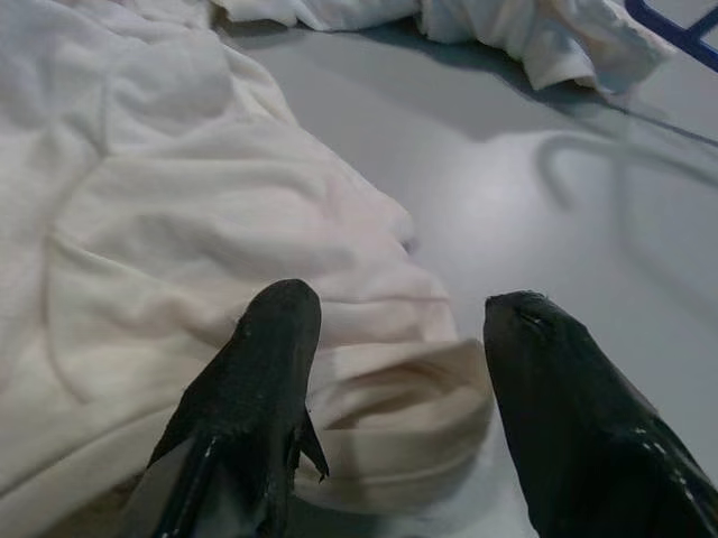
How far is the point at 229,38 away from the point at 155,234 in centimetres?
13.6

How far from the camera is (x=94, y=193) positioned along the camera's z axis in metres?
0.134

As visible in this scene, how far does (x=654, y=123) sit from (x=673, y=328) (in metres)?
0.122

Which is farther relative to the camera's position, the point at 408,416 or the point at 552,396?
the point at 408,416

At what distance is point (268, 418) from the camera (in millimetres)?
62

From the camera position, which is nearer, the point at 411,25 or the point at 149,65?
the point at 149,65

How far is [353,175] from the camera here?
167mm

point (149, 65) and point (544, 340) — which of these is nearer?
point (544, 340)

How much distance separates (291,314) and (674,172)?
0.207 metres

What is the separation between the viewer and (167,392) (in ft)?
0.341

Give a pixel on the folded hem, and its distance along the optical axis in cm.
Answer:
(383, 391), 11.1 cm

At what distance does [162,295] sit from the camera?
0.395ft

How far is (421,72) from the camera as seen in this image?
0.223 meters

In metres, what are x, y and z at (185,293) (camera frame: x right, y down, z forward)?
(-0.047, 0.006, 0.121)

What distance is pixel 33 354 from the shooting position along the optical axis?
0.109 meters

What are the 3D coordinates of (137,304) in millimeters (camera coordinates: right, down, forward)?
(-59, 9, 119)

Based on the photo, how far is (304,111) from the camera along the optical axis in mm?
196

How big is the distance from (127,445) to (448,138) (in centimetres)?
16.6
